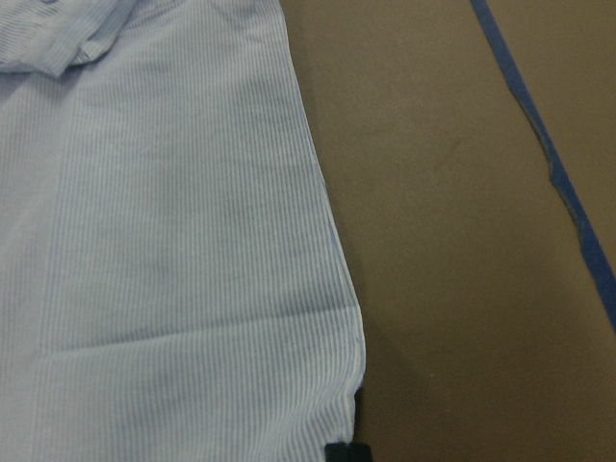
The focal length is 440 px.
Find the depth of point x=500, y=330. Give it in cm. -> Around 20.4 centimetres.
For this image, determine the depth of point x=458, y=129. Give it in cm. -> About 25.6 centimetres.
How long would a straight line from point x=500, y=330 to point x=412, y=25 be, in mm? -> approx 206 millimetres
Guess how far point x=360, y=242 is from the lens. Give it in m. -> About 0.232 metres.
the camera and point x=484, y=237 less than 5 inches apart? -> No.
